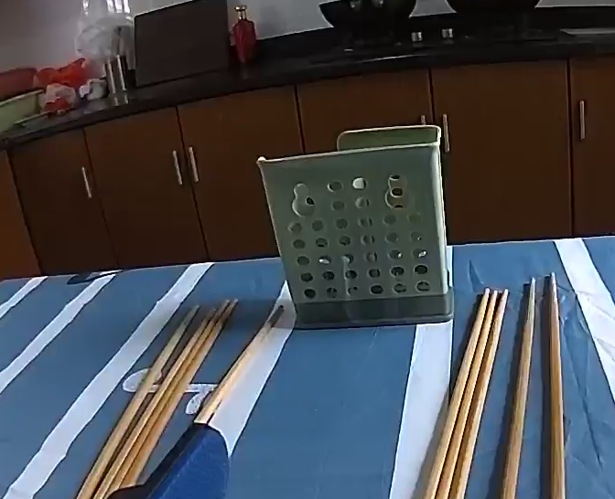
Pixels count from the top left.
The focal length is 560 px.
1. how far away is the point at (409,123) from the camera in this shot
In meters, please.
1.47
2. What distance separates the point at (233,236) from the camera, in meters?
1.73
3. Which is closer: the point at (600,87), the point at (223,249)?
point at (600,87)
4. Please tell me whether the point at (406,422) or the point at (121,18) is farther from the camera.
point at (121,18)
